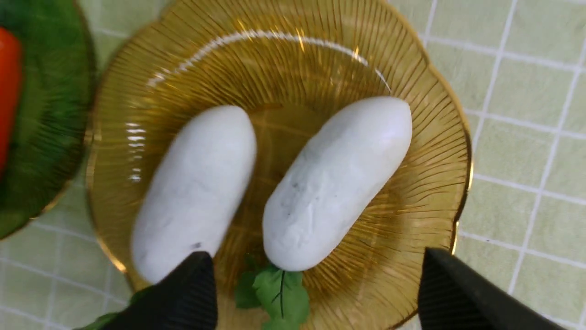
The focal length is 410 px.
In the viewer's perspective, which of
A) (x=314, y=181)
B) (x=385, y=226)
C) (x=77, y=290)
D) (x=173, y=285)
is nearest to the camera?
(x=173, y=285)

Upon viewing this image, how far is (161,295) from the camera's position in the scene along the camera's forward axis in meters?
0.090

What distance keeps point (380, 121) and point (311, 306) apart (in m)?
0.143

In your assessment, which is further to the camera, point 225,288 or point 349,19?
point 225,288

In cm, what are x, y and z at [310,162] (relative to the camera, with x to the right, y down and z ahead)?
(0.5, -0.6, 24.8)

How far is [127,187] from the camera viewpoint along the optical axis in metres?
0.306

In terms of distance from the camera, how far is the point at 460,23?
274 millimetres

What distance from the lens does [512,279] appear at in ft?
0.930

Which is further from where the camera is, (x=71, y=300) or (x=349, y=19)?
(x=71, y=300)

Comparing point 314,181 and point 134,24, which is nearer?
point 314,181

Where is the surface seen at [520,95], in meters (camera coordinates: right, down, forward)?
(0.143, -0.050, 0.273)

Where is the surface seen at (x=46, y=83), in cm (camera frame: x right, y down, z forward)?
(-19.9, -6.9, 32.4)

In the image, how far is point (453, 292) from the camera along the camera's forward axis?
0.310 feet

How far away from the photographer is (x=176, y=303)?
0.089 m

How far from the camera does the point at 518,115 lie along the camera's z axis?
27.4 centimetres

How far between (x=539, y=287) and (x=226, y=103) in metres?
0.250

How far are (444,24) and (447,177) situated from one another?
0.103 meters

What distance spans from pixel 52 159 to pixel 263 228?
0.184 metres

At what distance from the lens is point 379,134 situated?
0.237 metres

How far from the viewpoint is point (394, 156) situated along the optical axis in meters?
0.242

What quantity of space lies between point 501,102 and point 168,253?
23.9cm

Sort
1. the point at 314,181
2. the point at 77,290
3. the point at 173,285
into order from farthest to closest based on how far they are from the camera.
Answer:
the point at 77,290 → the point at 314,181 → the point at 173,285

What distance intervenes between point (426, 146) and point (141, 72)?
7.78 inches
